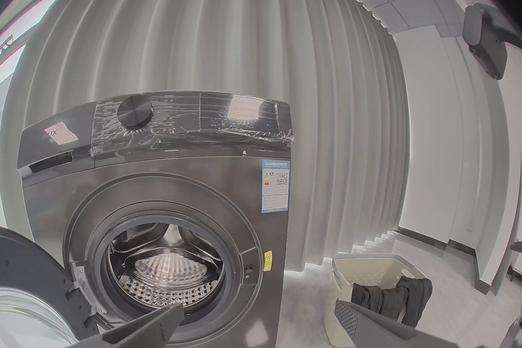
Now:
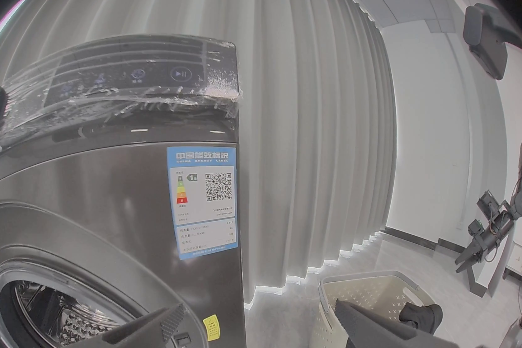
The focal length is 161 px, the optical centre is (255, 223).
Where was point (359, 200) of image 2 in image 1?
[371, 199]
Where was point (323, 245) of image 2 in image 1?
[338, 238]
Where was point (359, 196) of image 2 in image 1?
[371, 195]
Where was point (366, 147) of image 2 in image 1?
[378, 151]
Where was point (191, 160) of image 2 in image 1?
[271, 166]
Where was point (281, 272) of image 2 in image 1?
[301, 258]
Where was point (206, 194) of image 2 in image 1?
[276, 182]
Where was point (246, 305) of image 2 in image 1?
hidden
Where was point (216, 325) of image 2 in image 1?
[270, 259]
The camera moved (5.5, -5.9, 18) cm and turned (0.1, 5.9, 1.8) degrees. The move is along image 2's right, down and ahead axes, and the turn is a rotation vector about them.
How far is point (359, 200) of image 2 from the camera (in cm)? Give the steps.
Same point in image 1: (371, 199)
Lens distortion: too large to triangulate
Depth ≈ 117.8 cm
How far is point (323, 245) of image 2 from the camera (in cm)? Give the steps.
Same point in image 1: (338, 238)
Lens distortion: too large to triangulate
Depth ≈ 105.9 cm
